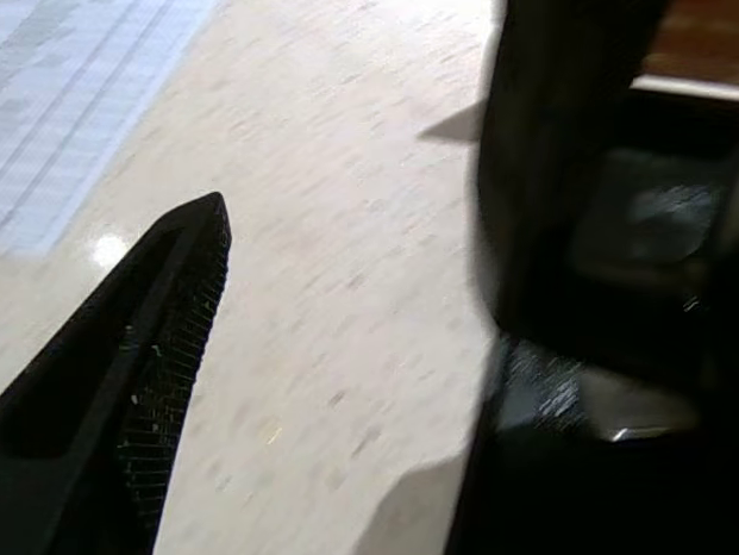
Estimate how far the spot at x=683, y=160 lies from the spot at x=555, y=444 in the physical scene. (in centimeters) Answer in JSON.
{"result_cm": 12.4}

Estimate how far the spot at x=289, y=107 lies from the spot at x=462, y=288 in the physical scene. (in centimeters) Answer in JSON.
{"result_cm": 11.7}

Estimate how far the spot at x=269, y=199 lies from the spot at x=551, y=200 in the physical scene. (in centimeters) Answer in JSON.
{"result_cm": 17.7}

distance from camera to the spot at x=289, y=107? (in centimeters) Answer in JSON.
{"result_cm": 31.9}

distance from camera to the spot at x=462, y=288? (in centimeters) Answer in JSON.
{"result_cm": 25.2}

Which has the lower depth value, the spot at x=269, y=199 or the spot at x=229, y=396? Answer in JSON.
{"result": "spot at x=229, y=396"}

